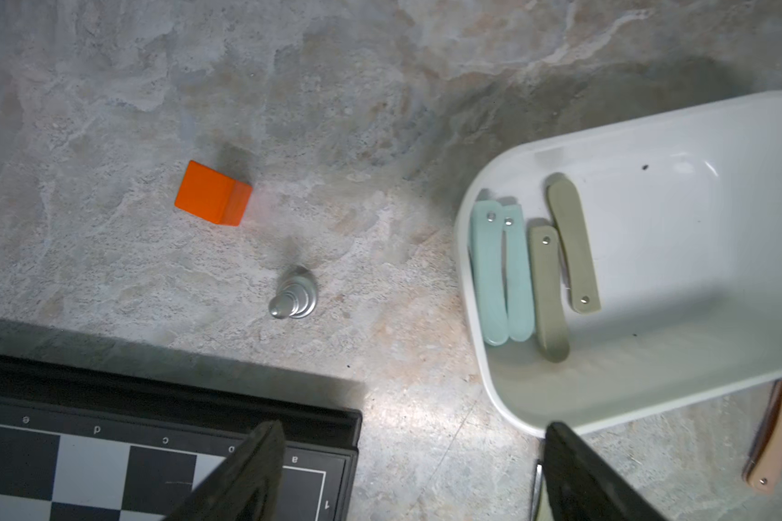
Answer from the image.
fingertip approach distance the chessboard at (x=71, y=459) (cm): 5.2
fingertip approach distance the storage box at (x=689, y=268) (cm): 15.9
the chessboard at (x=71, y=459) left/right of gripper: left
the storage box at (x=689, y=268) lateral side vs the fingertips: right
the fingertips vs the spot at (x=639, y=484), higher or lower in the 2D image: higher
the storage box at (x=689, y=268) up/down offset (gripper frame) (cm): 2.9 down
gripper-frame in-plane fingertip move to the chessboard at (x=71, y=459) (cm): 20.2 left and 9.2 down
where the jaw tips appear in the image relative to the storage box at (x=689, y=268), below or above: below
